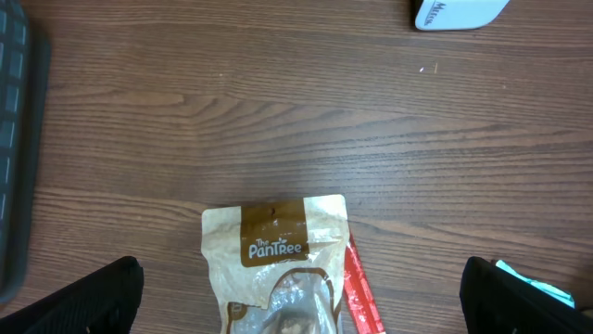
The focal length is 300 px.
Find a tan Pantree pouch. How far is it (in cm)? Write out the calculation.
Location: (274, 242)
Endpoints: (208, 264), (343, 264)
Size in pixels = 343 - 208 = 135 px
True size ~ 14.2 cm
Distance from the camera = focal length * true size / size in pixels = 300 * 14.2 / 135 = 31.6 cm
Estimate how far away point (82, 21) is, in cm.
36.4
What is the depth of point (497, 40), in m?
0.35
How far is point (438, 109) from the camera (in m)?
0.34
